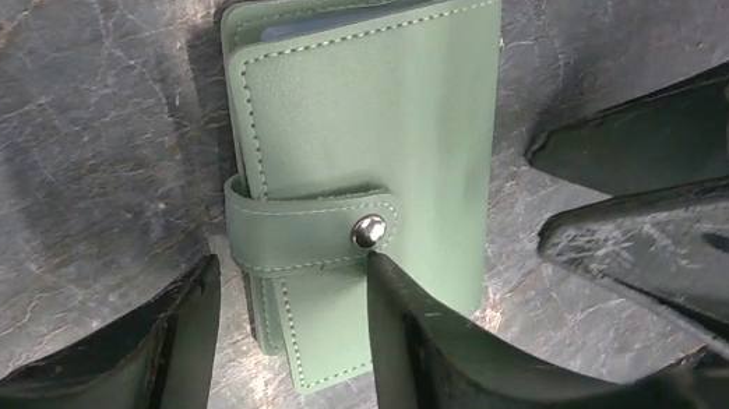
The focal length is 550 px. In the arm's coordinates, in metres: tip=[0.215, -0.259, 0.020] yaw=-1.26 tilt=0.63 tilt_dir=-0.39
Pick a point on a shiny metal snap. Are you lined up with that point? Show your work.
Shiny metal snap: at (369, 229)
Where the gripper would land if lowered straight down: (291, 272)
Offset right in the picture ~ 0.016 m
Offset up in the picture ~ 0.015 m
Picture right, in the arm's axes = (cos(yaw), sin(yaw)) = (cos(-1.26), sin(-1.26)) = (0.306, -0.952)
Picture up, in the arm's axes = (-sin(yaw), cos(yaw)) = (0.952, 0.306)
Move = offset right * picture right + offset up * picture up = 0.016 * (0.306, -0.952) + 0.015 * (0.952, 0.306) = (0.019, -0.011) m
Target = tip + move = (0.215, -0.259) + (0.019, -0.011) = (0.234, -0.270) m
Distance to move = sqrt(0.019**2 + (-0.011)**2) = 0.022 m
Lined up (within 0.02 m)? 0.022 >= 0.02, so no
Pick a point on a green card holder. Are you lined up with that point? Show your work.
Green card holder: at (363, 90)
Where the gripper would land if lowered straight down: (291, 272)
Offset right in the picture ~ 0.015 m
Offset up in the picture ~ 0.050 m
Picture right, in the arm's axes = (cos(yaw), sin(yaw)) = (cos(-1.26), sin(-1.26)) = (0.306, -0.952)
Picture up, in the arm's axes = (-sin(yaw), cos(yaw)) = (0.952, 0.306)
Move = offset right * picture right + offset up * picture up = 0.015 * (0.306, -0.952) + 0.050 * (0.952, 0.306) = (0.052, 0.001) m
Target = tip + move = (0.215, -0.259) + (0.052, 0.001) = (0.267, -0.258) m
Distance to move = sqrt(0.052**2 + 0.001**2) = 0.052 m
Lined up (within 0.02 m)? 0.052 >= 0.02, so no
